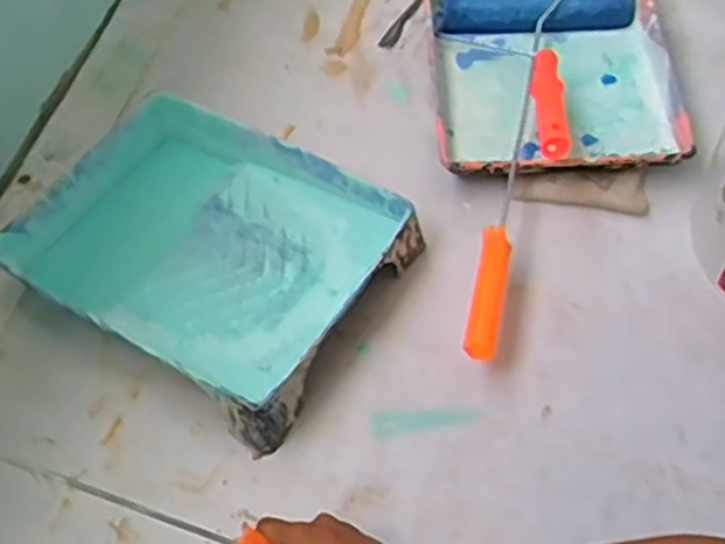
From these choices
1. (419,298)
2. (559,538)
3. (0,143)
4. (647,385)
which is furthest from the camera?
(0,143)

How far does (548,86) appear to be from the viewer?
0.844 meters

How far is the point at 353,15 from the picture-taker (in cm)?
105.0

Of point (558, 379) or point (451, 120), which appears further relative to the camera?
point (451, 120)

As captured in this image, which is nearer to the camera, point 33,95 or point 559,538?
point 559,538

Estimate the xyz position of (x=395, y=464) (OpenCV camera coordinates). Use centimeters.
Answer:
(2.9, 16.9, 71.4)

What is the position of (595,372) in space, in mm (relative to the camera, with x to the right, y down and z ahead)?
(214, 93, 748)

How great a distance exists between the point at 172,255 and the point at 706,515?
54.4 centimetres

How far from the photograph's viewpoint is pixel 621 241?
84.9 cm

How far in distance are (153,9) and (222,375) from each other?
546mm

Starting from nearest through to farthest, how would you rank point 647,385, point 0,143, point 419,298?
point 647,385 < point 419,298 < point 0,143

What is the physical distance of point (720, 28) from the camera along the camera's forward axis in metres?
1.034

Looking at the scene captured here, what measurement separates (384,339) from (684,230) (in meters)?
0.333

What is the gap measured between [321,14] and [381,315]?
464 mm

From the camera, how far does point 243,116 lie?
3.226 feet

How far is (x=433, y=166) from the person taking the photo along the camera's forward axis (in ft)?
2.911

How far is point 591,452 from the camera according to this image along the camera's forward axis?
70.9 centimetres

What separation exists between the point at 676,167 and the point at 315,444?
467mm

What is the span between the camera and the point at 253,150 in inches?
34.22

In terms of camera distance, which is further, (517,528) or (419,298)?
(419,298)

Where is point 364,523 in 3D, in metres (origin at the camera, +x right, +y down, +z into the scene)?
(0.002, 0.212, 0.685)

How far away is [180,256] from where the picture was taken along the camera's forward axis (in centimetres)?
82.3

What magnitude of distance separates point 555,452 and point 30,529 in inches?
17.94
